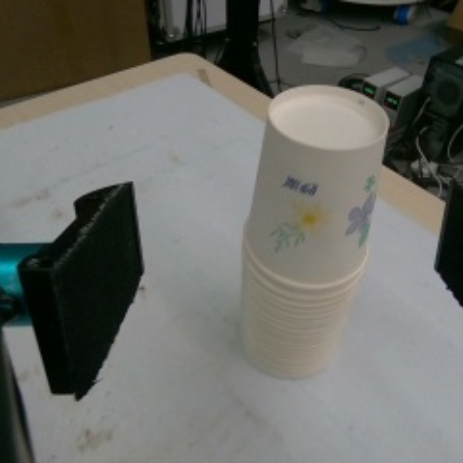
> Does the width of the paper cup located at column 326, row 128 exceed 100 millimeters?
no
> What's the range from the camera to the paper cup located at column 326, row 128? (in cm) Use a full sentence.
The paper cup located at column 326, row 128 has a depth from the camera of 18.3 centimeters.
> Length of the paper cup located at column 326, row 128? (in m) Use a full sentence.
In the real world, the longest dimension of the paper cup located at column 326, row 128 is about 0.095 meters.
